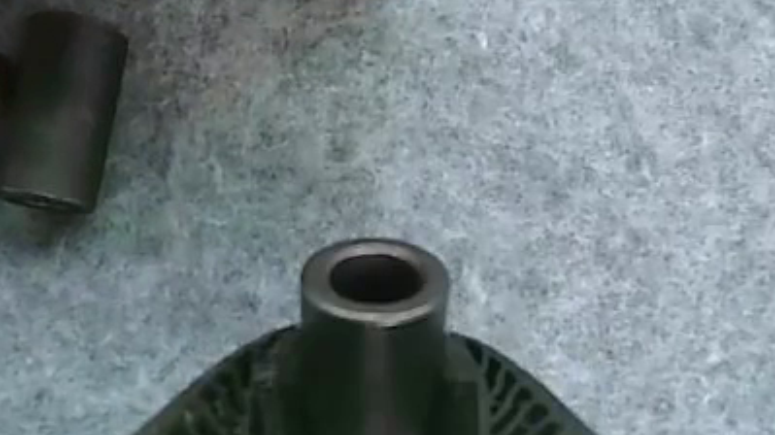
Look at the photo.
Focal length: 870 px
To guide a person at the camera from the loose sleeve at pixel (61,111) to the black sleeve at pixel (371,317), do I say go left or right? Right
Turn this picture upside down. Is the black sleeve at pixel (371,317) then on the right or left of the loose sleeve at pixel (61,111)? Left
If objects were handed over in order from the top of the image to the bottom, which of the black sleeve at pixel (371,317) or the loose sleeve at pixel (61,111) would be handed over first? The loose sleeve
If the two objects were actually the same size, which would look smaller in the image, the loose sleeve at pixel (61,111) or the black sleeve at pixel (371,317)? The loose sleeve
